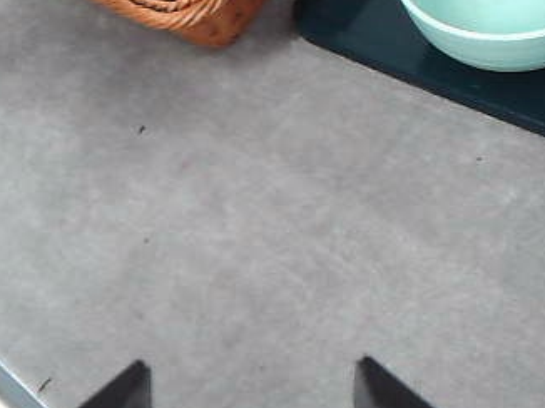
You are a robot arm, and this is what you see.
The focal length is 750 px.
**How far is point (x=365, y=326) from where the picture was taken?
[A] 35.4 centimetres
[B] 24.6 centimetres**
A

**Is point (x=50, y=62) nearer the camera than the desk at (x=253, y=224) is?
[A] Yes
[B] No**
B

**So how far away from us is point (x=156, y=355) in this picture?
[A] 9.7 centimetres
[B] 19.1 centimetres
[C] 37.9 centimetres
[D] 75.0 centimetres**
C

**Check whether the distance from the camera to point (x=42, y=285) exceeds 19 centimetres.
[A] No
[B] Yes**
B

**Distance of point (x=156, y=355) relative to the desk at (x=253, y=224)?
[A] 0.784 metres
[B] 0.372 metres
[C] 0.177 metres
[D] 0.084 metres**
D

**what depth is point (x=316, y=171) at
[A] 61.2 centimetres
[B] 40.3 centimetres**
B

